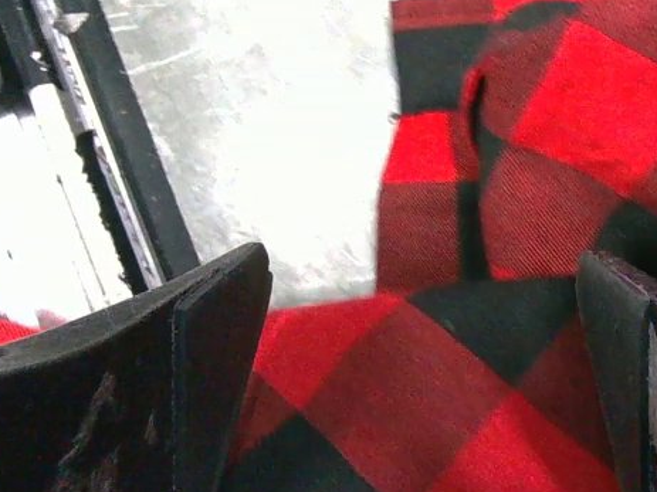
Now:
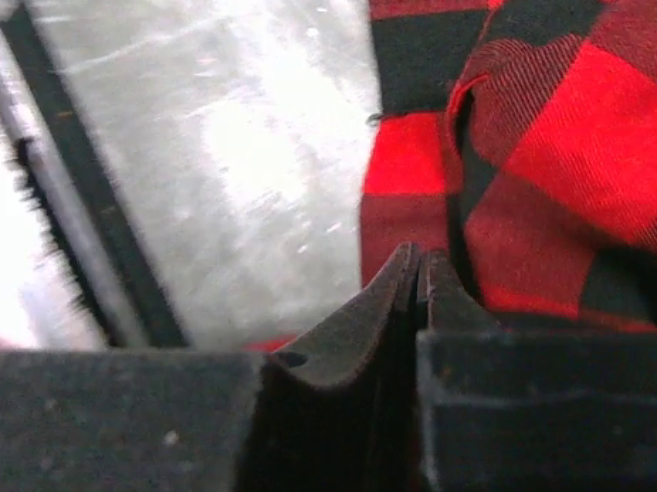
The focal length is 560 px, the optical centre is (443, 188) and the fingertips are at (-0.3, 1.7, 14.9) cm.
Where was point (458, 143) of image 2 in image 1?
[471, 122]
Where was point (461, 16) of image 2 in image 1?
[471, 28]
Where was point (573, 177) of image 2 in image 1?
[572, 137]
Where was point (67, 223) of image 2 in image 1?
[118, 207]
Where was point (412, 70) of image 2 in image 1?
[428, 74]
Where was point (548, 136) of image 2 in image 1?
[549, 103]
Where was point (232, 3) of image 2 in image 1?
[273, 17]
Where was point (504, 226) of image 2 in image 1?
[513, 191]
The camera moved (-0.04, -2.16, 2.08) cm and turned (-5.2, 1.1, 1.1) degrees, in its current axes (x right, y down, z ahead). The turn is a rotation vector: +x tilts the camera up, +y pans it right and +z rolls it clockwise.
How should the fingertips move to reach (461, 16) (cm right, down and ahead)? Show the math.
Same point in image 1: (471, 28)
Lens distortion: small
Without the rotation = (471, 28) rotated by (5.2, -1.1, -1.1) degrees = (457, -29)
Shift in y = -29 - 16 = -45 px
Pixels from centre = -29 - 188 = -217 px
Depth = (focal length * move down - pixels from centre * move ahead) / shift = (560 * (-2.16) - (-217) * 2.08) / (-45) = (-1209.6 - (-451.36)) / (-45) = -758.24 / (-45) = 16.8 cm
Right of the camera = (x - centre x) * depth / focal length = (461 - 443) * 16.8 / 560 = 0.5 cm
Down from the camera = (y - centre y) * depth / focal length = (16 - 188) * 16.8 / 560 = -5.2 cm
Offset = (right, down, depth) - fingertips = (0.5, -5.2, 16.8) - (-0.3, 1.7, 14.9) = (0.8, -6.9, 1.9) cm
Between the fingers? no
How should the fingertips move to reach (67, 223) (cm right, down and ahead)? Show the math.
Same point in image 1: (118, 207)
Lens distortion: small
Without the rotation = (118, 207) rotated by (5.2, -1.1, -1.1) degrees = (103, 162)
Shift in y = 162 - 223 = -61 px
Pixels from centre = 162 - 188 = -26 px
Depth = (focal length * move down - pixels from centre * move ahead) / shift = (560 * (-2.16) - (-26) * 2.08) / (-61) = (-1209.6 - (-54.08)) / (-61) = -1155.52 / (-61) = 18.9 cm
Right of the camera = (x - centre x) * depth / focal length = (67 - 443) * 18.9 / 560 = -12.7 cm
Down from the camera = (y - centre y) * depth / focal length = (223 - 188) * 18.9 / 560 = 1.2 cm
Offset = (right, down, depth) - fingertips = (-12.7, 1.2, 18.9) - (-0.3, 1.7, 14.9) = (-12.4, -0.5, 4.0) cm
Between the fingers? no
